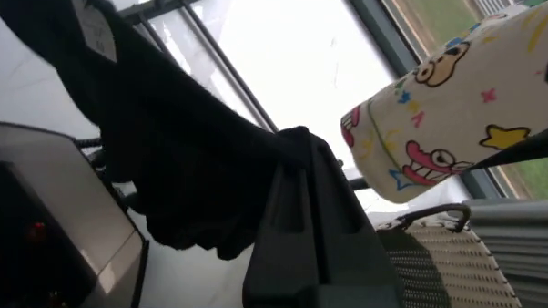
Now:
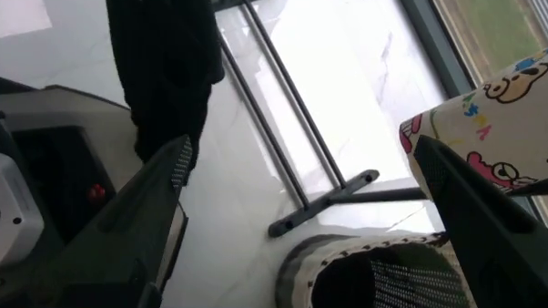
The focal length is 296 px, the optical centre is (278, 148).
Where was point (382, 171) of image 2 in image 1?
[345, 162]
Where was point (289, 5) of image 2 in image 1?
[232, 6]
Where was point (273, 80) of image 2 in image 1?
[224, 83]
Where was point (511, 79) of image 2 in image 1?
[436, 61]
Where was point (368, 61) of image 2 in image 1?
[318, 52]
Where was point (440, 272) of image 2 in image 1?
[412, 252]
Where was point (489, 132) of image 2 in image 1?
[422, 119]
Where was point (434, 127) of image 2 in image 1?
[372, 117]
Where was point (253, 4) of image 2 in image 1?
[192, 5]
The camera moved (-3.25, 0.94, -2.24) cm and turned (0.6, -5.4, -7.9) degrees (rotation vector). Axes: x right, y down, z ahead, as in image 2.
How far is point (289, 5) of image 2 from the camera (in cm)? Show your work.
Match in image 1: (232, 6)
Lens distortion: small
With the camera's turn undone = (232, 6) rotated by (-0.6, 5.4, 7.9) degrees = (280, 8)
Parallax in x = 280 − 289 = -9 px, too small to triangulate
Depth ≈ 92.8 cm
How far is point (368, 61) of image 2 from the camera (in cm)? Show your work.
Match in image 1: (318, 52)
Lens distortion: small
With the camera's turn undone = (318, 52) rotated by (-0.6, 5.4, 7.9) degrees = (360, 62)
Parallax in x = 360 − 368 = -8 px, too small to triangulate
Depth ≈ 95.1 cm
